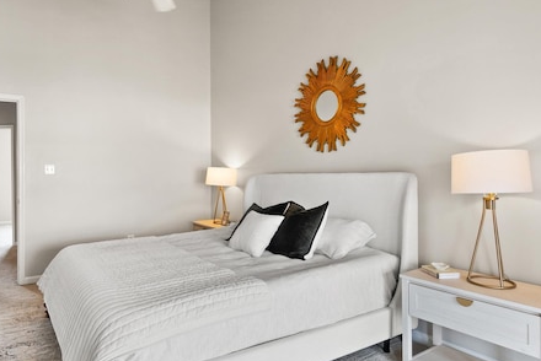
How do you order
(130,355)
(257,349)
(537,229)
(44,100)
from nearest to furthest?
(130,355) < (257,349) < (537,229) < (44,100)

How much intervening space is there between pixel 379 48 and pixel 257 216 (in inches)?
66.7

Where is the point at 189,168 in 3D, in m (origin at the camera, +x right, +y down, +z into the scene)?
(-1.06, -0.15, 5.13)

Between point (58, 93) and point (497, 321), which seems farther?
point (58, 93)

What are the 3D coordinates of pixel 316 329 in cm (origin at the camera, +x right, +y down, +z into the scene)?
(27, 89, 242)

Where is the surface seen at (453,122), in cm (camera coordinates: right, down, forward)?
(127, -41, 290)

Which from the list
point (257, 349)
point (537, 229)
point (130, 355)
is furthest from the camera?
point (537, 229)

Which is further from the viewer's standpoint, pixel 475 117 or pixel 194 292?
pixel 475 117

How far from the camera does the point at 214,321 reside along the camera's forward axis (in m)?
1.98

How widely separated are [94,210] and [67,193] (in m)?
0.35

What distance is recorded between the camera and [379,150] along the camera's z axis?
132 inches

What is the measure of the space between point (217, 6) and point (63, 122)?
2409mm

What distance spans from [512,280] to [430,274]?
17.6 inches

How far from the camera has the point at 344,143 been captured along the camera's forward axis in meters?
3.60

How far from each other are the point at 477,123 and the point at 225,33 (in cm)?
327

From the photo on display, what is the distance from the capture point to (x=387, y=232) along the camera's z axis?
3110 millimetres

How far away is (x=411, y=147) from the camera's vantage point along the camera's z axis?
10.3 feet

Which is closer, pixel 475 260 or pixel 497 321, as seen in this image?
pixel 497 321

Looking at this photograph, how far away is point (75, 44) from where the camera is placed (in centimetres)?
421

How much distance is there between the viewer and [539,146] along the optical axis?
2491 millimetres

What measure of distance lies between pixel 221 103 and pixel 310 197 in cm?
205

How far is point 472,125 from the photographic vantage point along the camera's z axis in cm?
279

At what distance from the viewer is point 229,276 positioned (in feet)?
7.72
